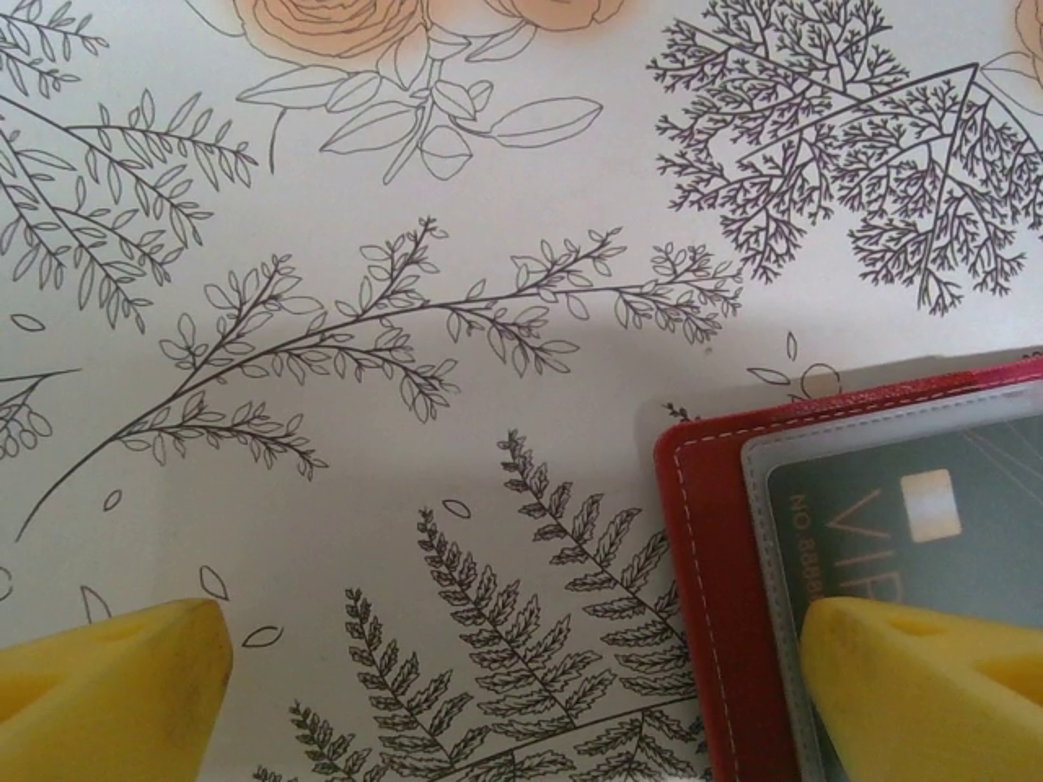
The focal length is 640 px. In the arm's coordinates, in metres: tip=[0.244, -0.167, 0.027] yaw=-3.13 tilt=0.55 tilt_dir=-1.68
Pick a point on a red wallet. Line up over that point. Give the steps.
Red wallet: pixel (701, 452)
Going straight down, the gripper lands at: (532, 600)
Error right in the picture ≈ 0.027 m
Error up in the picture ≈ 0.025 m
Picture right, in the arm's axes = (cos(yaw), sin(yaw)) = (cos(-3.13), sin(-3.13)) = (-1.000, -0.012)
Picture up, in the arm's axes = (-sin(yaw), cos(yaw)) = (0.012, -1.000)
Move = error right · picture right + error up · picture up = 0.027 · (-1.000, -0.012) + 0.025 · (0.012, -1.000) = (-0.027, -0.025) m
Target = tip + move = (0.244, -0.167) + (-0.027, -0.025) = (0.217, -0.192) m
Length of the move = √((-0.027)² + (-0.025)²) = 0.037 m
Already lined up (within 0.02 m)? 0.037 ≥ 0.02, so no
